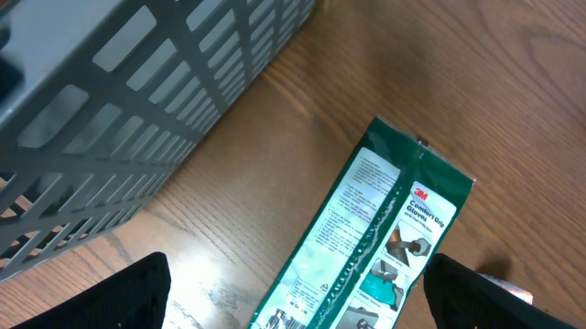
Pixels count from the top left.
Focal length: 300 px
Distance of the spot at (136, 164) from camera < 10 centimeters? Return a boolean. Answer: False
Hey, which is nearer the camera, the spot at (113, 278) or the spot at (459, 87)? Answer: The spot at (113, 278)
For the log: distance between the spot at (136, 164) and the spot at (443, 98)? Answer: 33.6 centimeters
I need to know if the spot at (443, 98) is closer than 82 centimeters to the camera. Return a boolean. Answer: True
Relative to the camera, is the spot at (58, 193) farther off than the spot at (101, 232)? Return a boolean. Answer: False
